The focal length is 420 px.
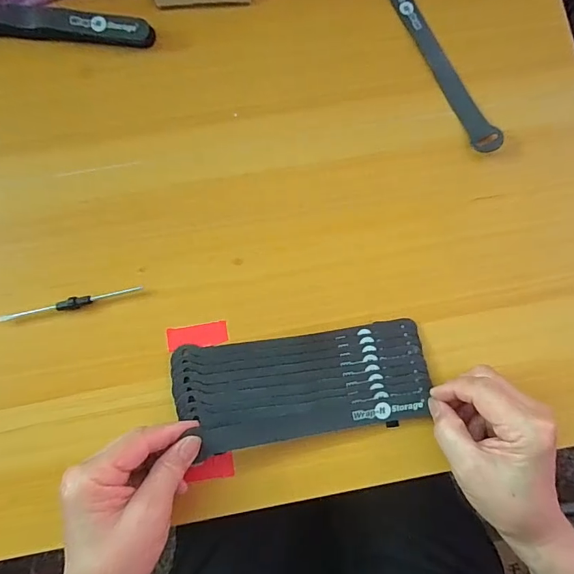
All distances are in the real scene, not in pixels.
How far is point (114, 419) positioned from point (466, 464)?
0.276 m

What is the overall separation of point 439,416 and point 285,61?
33.4 cm

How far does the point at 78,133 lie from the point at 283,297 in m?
0.221

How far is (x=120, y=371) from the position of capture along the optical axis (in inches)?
14.22

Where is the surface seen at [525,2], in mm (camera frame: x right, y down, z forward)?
(215, -255, 356)

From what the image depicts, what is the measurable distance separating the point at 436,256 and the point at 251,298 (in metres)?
0.159

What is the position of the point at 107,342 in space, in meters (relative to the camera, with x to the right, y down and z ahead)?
(-0.147, 0.046, 0.363)

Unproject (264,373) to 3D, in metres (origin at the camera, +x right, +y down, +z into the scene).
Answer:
(-0.016, 0.070, 0.341)

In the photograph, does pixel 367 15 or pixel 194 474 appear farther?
pixel 367 15

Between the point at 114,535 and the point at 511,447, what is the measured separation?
0.249 m

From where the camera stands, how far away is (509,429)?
0.839 ft

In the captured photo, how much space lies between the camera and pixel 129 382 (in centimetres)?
36.1

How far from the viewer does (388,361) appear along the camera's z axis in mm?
331

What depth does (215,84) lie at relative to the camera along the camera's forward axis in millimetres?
378

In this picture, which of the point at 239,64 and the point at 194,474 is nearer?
the point at 194,474

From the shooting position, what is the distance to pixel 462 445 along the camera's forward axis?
27.4cm

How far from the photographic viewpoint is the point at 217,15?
38.3 centimetres

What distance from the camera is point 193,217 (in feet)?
1.191

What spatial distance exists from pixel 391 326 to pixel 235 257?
142 mm

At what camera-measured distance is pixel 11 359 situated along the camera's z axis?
0.360 meters

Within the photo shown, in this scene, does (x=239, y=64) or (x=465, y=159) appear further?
(x=239, y=64)
